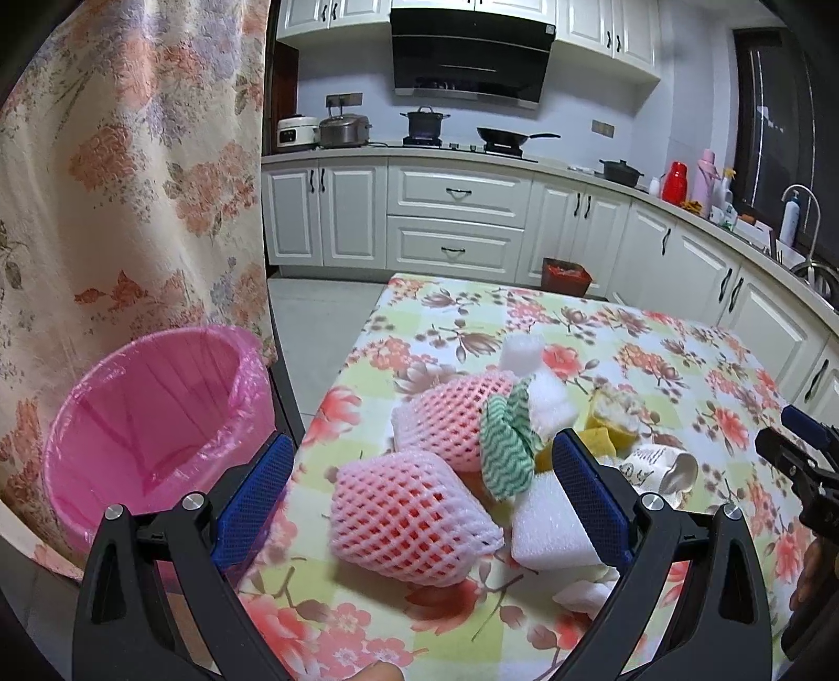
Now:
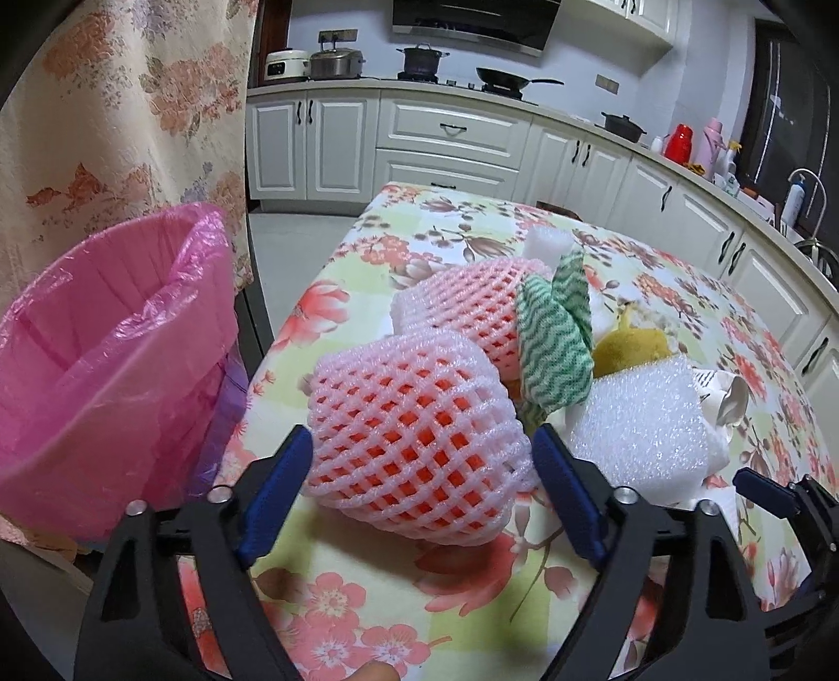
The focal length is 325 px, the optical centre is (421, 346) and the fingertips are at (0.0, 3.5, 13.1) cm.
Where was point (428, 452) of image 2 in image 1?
[406, 532]
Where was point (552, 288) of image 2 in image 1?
[505, 410]
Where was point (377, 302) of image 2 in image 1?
[383, 406]
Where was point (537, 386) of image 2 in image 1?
[490, 482]
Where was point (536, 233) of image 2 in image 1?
[510, 342]
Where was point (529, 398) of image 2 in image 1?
[487, 487]
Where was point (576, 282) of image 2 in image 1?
[520, 408]
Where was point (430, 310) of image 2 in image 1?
[419, 427]
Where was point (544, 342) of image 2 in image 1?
[494, 452]
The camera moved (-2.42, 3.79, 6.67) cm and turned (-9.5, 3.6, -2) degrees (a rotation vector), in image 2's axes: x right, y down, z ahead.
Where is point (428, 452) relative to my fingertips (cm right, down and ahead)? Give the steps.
Match in image 1: (406, 532)
Lens distortion: too large to triangulate
Estimated depth: about 10.0 cm
Right of the camera: about 0.2 cm
Down from the camera: about 3.4 cm
From the fingertips = (right, down, depth) - fingertips = (0.2, 3.4, 10.0) - (0.0, 3.5, 13.1) = (0.2, -0.1, -3.1) cm
Between the fingers? maybe
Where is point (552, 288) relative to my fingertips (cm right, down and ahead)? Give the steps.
Match in image 1: (505, 410)
Lens distortion: too large to triangulate
Estimated depth: about 15.1 cm
Right of the camera: about 6.5 cm
Down from the camera: about -2.9 cm
From the fingertips = (right, down, depth) - fingertips = (6.5, -2.9, 15.1) - (0.0, 3.5, 13.1) = (6.5, -6.4, 2.0) cm
Between the fingers? no
